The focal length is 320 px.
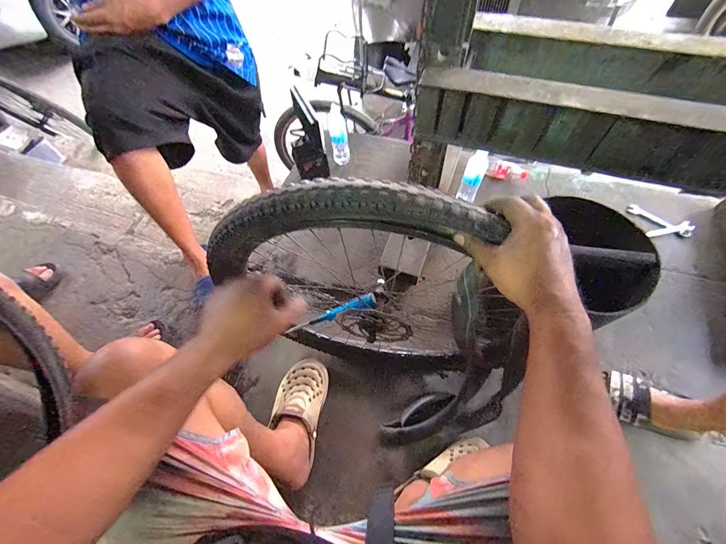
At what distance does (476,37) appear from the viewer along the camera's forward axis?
0.678 metres

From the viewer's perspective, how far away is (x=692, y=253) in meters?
0.993

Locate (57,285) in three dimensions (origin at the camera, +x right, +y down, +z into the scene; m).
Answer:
(-1.051, 0.047, 1.094)

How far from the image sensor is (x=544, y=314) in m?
0.312

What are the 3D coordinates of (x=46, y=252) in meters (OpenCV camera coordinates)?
(-1.138, -0.070, 1.140)

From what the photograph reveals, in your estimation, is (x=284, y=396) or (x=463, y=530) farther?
(x=284, y=396)

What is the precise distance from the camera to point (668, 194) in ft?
3.515

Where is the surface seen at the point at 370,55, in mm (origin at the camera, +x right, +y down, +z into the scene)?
(51, -1498, 2193)

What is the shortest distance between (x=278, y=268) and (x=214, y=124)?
540 millimetres

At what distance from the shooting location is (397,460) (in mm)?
746

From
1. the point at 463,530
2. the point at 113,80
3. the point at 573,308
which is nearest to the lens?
the point at 573,308

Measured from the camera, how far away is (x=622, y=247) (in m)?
0.642

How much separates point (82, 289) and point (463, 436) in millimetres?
1299

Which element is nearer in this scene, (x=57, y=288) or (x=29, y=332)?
(x=29, y=332)

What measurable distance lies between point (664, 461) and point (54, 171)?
301.3 cm

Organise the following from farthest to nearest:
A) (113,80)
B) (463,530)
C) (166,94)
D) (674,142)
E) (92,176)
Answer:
1. (92,176)
2. (166,94)
3. (113,80)
4. (674,142)
5. (463,530)

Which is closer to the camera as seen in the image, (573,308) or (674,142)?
(573,308)

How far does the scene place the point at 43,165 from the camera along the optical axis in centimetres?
185.8

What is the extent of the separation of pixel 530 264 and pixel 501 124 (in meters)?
0.446

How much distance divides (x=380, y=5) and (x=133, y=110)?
184.7 centimetres

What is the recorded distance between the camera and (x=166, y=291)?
103.8 centimetres

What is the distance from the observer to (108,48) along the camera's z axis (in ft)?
2.335

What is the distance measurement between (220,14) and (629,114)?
3.319 ft
